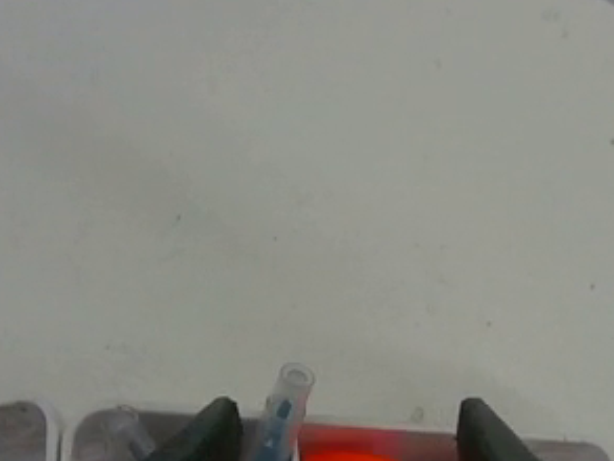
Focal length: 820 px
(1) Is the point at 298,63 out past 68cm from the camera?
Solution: no
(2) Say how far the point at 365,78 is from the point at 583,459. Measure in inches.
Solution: 8.3
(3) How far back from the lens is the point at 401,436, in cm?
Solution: 20.6
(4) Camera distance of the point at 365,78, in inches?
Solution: 15.1
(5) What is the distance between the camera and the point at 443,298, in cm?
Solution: 33.3
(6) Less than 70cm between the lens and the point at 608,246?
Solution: yes
